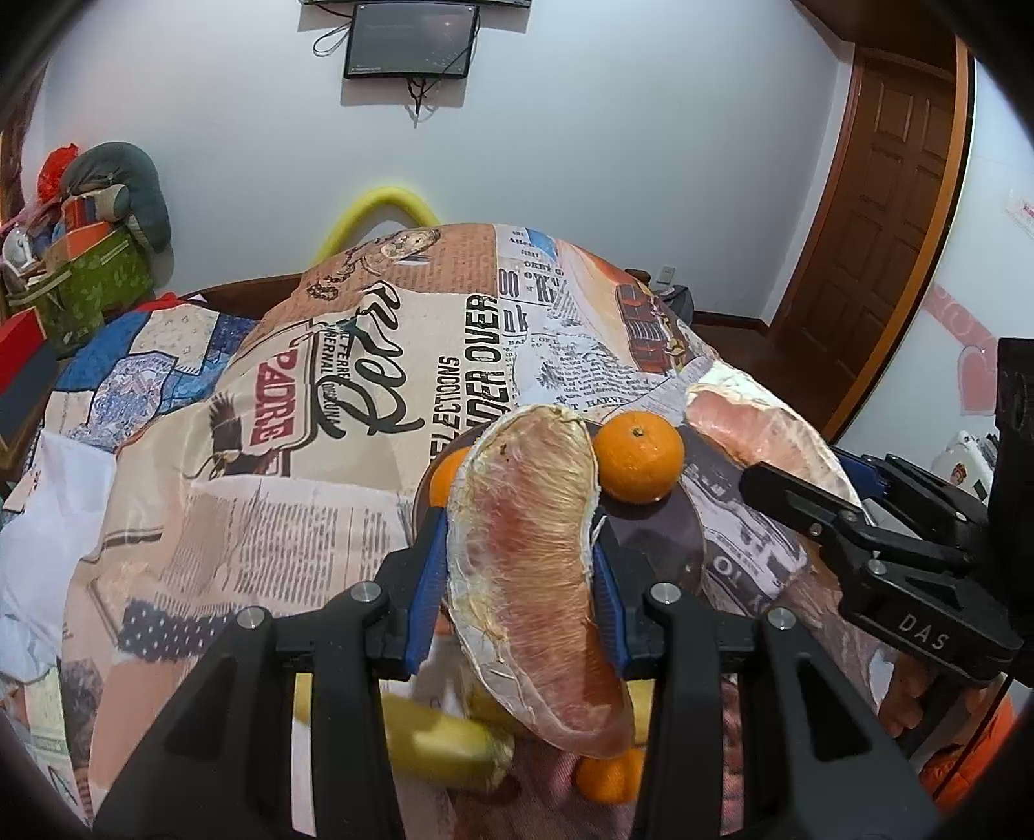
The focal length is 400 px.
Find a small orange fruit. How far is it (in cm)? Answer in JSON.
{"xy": [640, 450], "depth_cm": 25.0}
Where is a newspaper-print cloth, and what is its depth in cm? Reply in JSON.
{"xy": [414, 336], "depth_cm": 44.3}
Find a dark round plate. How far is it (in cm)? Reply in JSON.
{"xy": [665, 529], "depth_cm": 26.1}
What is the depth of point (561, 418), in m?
0.11
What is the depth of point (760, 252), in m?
1.75
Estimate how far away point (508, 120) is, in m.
1.09
